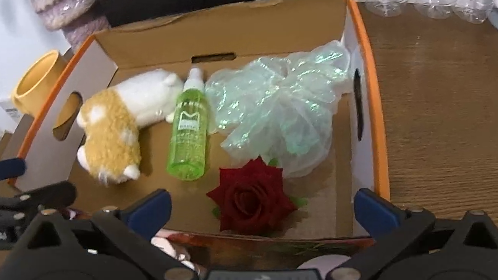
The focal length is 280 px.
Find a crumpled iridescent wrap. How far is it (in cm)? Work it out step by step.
Position in the image: (283, 105)
Edge pixels: (219, 130), (336, 104)
Size in pixels = √((336 - 219)² + (130 - 104)²) = 120 px
Physical size ≈ 9.8 cm
Depth = focal length · physical size / size in pixels = 280 · 9.8 / 120 = 22.9 cm
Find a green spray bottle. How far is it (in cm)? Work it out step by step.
Position in the image: (189, 132)
Edge pixels: (172, 122), (210, 126)
Size in pixels = √((210 - 172)² + (126 - 122)²) = 38 px
Physical size ≈ 3.4 cm
Depth = focal length · physical size / size in pixels = 280 · 3.4 / 38 = 25.1 cm
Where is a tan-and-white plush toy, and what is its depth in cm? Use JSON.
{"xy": [115, 128], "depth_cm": 23.4}
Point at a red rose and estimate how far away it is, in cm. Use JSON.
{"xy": [250, 199], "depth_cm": 19.3}
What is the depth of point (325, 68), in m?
0.23
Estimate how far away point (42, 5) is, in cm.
28.6
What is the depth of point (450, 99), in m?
0.24
